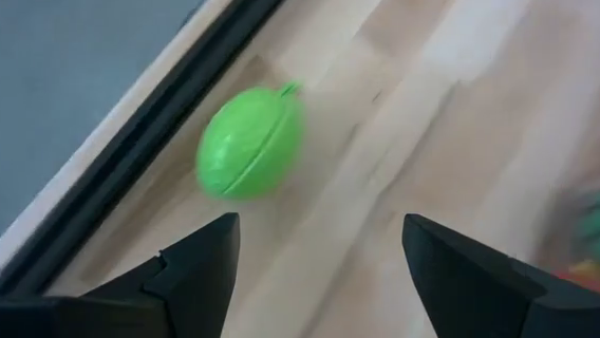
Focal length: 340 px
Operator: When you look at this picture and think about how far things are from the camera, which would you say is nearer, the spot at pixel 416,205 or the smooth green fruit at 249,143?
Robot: smooth green fruit at 249,143
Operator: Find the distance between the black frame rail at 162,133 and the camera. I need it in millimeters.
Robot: 203
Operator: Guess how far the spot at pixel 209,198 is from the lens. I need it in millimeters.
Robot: 209
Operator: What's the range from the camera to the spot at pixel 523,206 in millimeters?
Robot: 225
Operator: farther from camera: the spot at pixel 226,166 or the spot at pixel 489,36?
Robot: spot at pixel 489,36
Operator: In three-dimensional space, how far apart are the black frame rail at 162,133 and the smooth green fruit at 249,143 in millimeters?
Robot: 65
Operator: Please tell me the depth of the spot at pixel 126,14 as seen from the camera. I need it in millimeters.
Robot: 1111
